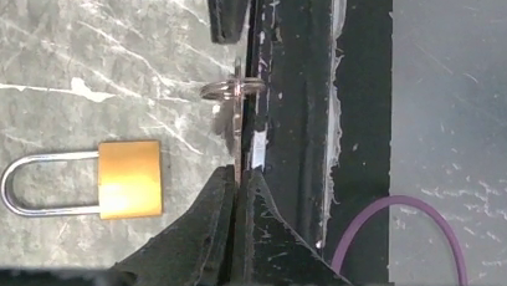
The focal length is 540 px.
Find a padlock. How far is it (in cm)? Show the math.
Pixel: (128, 159)
Endpoints: (0, 186), (160, 178)
Size in pixels = sqrt((160 - 0)^2 + (186 - 178)^2) = 160 px
Physical size ≈ 11.7 cm
Depth = focal length * physical size / size in pixels = 540 * 11.7 / 160 = 39.5 cm
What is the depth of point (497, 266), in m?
0.460
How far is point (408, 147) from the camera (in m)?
0.458
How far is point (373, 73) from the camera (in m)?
0.460
